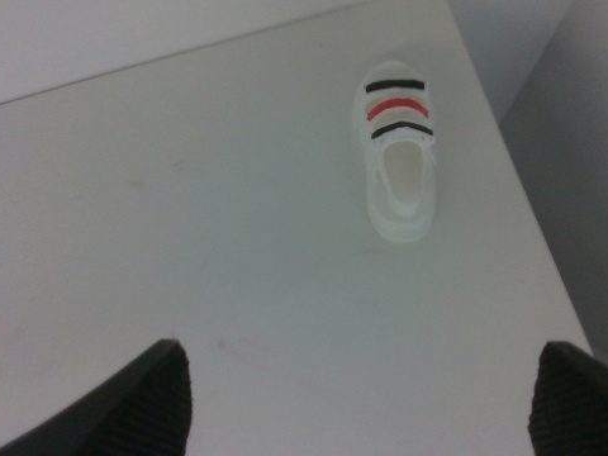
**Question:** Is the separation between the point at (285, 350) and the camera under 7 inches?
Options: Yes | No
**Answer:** No

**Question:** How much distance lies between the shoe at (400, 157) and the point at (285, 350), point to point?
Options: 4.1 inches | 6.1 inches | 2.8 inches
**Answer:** 6.1 inches

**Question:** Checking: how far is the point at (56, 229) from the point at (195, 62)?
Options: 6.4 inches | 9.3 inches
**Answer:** 6.4 inches

